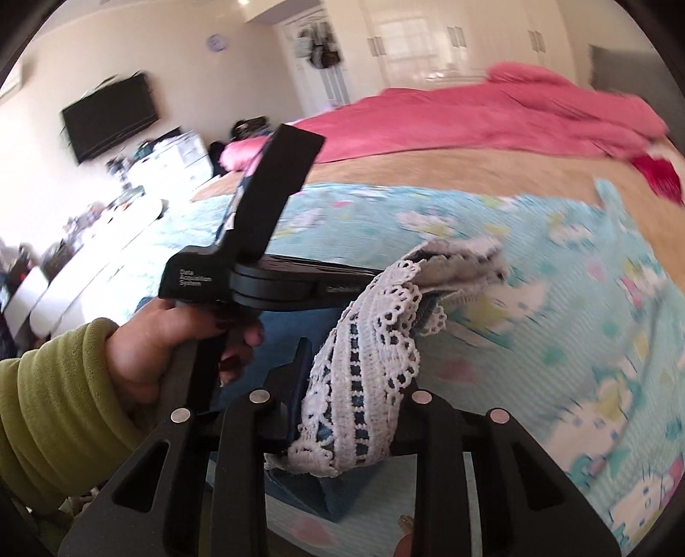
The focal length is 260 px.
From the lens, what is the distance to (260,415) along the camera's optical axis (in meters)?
0.073

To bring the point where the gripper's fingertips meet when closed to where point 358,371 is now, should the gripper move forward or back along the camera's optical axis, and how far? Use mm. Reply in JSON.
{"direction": "back", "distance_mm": 46}

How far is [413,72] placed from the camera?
1.862m

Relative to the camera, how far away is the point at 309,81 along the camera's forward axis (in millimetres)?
2760

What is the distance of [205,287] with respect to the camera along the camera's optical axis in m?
0.119

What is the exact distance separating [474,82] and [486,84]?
5.283 ft

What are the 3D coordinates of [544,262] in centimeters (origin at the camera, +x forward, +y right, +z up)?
(23.2, 23.2, 2.2)

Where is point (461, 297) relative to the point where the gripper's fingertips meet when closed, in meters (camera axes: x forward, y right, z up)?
(0.002, 0.064, 0.028)

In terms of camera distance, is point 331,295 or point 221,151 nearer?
point 331,295

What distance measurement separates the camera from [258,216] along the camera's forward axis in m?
0.129

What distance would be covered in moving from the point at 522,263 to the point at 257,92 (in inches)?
124.76

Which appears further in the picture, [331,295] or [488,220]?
[488,220]

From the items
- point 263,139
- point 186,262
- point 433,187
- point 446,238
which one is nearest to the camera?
point 186,262

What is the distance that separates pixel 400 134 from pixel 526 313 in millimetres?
639

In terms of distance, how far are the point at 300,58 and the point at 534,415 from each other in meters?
3.920

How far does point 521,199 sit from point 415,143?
425mm

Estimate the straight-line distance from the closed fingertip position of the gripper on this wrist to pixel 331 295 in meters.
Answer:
0.030

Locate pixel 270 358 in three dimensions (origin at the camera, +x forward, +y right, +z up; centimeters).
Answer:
(23.2, -6.5, -7.1)

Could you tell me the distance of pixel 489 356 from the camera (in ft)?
0.604

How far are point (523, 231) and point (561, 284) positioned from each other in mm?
111

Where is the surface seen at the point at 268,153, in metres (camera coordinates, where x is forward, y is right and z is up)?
(0.125, -0.038, 0.068)

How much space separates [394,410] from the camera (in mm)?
75

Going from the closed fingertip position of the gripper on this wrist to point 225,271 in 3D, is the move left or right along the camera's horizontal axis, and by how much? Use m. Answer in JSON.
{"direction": "left", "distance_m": 0.058}

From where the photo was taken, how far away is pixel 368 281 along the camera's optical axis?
14.1 centimetres

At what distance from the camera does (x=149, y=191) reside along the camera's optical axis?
1.349 m

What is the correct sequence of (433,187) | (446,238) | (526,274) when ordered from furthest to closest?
(433,187) → (446,238) → (526,274)

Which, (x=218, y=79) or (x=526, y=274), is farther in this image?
(x=218, y=79)
